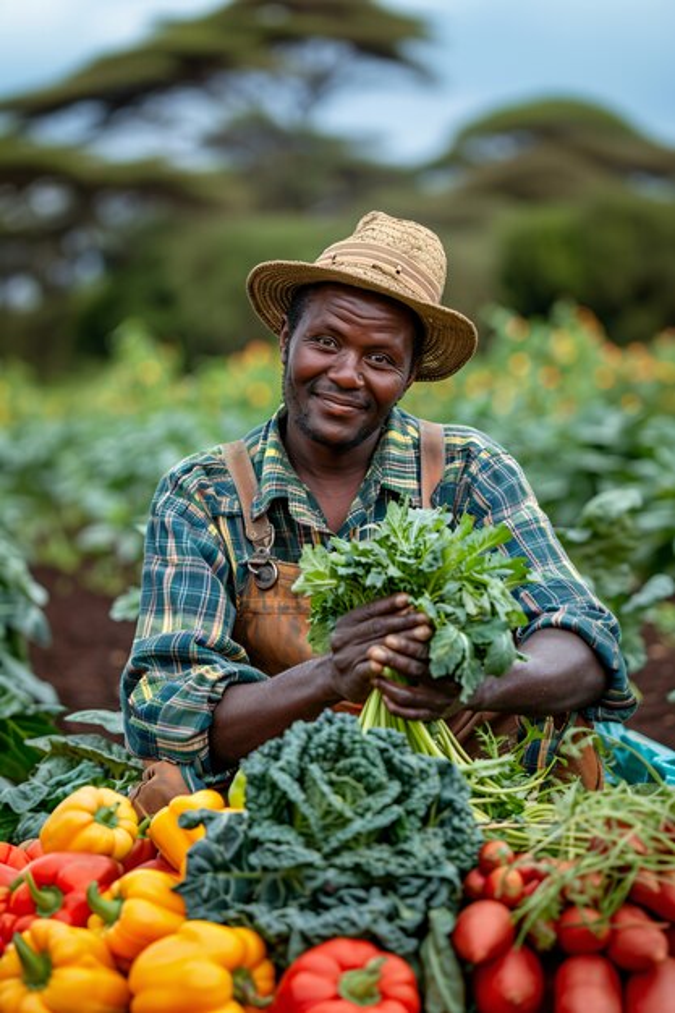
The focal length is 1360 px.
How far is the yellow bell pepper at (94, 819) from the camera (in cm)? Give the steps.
Edges: (39, 832), (138, 832)
True span ≈ 19.0 cm
Span in pixels = 138 − 39 = 99 px
Distance = focal length × true span ÷ span in pixels = 1360 × 19.0 ÷ 99 = 261.0 cm
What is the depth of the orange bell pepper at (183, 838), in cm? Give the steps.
Edges: (216, 791), (169, 866)
True span ≈ 16.6 cm
Span in pixels = √((216 − 169)² + (866 − 791)²) = 89 px
Distance = focal length × true span ÷ span in pixels = 1360 × 16.6 ÷ 89 = 253.7 cm
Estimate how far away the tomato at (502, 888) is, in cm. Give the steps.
Edges: (504, 865), (504, 904)
True span ≈ 6.4 cm
Span in pixels = 904 − 865 = 39 px
Distance = focal length × true span ÷ span in pixels = 1360 × 6.4 ÷ 39 = 223.2 cm
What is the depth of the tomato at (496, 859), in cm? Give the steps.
Edges: (478, 866), (513, 851)
True span ≈ 6.3 cm
Span in pixels = √((513 − 478)² + (866 − 851)²) = 38 px
Distance = focal length × true span ÷ span in pixels = 1360 × 6.3 ÷ 38 = 225.5 cm
